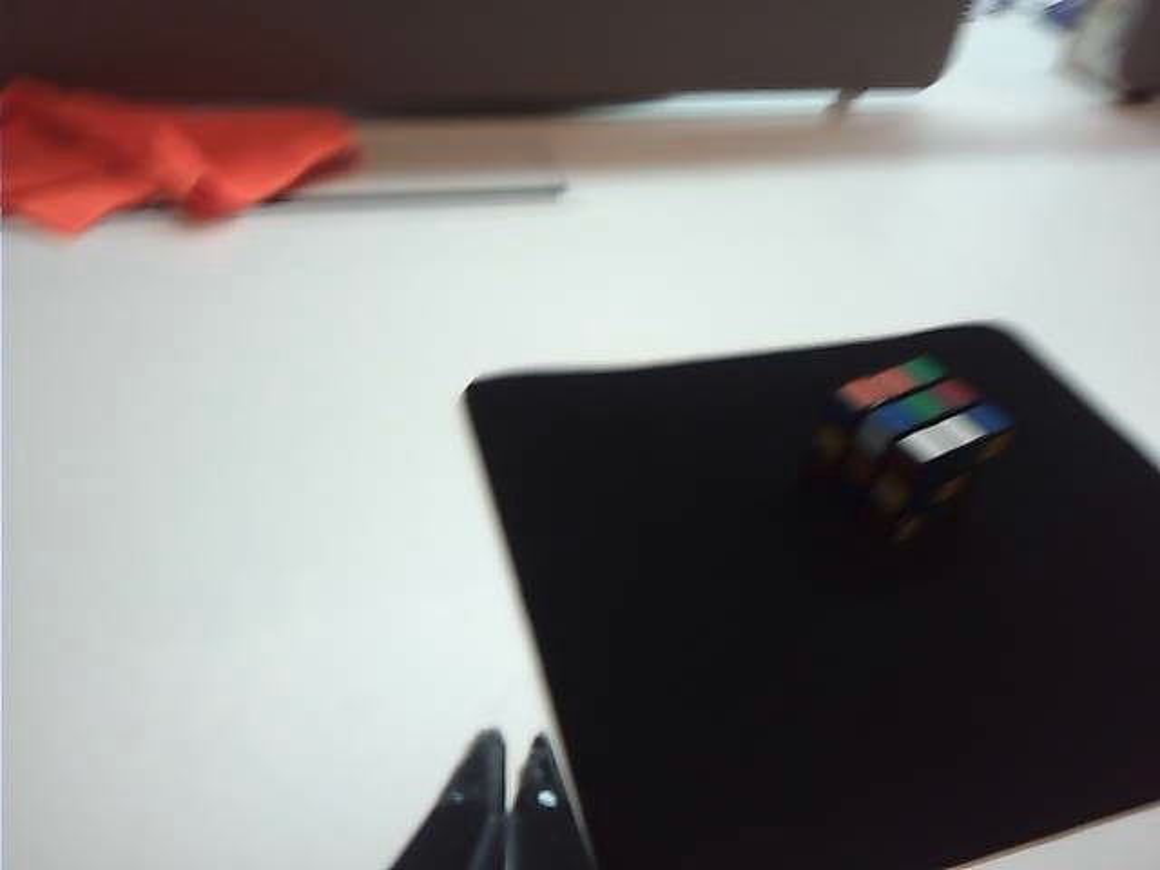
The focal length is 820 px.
(1) With the gripper opened to 200mm, will the cube fit between the fingers?
A: No
B: Yes
Solution: B
(2) How distant is the cube @ (903, 439) from the orange cloth @ (86, 154)?
A: 563mm
B: 325mm
C: 1685mm
D: 974mm
Solution: A
